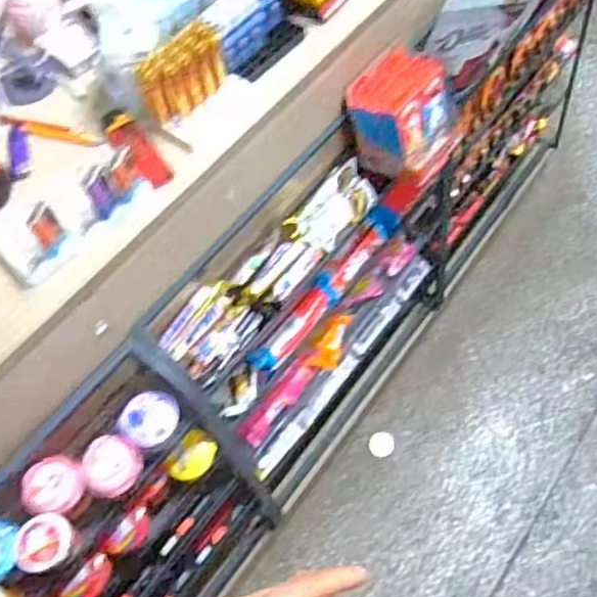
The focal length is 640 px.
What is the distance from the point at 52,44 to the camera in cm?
86.9

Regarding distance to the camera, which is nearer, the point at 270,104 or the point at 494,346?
the point at 270,104

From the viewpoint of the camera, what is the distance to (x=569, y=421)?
1.45 meters

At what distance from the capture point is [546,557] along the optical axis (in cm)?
131.7

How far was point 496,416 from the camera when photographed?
1.48 m

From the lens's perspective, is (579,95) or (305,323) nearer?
(305,323)

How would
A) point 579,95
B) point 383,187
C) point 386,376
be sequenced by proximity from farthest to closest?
point 579,95 > point 386,376 > point 383,187

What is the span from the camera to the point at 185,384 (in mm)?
812

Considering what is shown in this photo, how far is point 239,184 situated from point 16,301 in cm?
29.6

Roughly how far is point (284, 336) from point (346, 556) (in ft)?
2.01

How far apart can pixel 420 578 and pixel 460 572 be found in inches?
3.22

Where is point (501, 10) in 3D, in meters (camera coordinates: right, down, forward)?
(0.302, -0.429, 0.939)

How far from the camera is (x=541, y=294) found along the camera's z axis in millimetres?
1631

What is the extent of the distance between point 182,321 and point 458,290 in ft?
3.20

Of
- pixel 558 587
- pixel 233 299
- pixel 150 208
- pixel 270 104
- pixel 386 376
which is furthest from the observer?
pixel 386 376

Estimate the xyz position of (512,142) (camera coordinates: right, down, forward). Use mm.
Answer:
(483, -353, 1431)

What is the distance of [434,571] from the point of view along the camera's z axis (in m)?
1.33

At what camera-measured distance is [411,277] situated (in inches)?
52.05

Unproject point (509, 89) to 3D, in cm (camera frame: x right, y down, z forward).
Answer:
(42.0, -41.7, 125.8)

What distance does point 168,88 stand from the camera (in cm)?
73.9

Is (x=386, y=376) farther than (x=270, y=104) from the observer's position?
Yes

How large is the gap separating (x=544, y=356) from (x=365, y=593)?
0.69m

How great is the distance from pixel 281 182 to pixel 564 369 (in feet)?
3.21
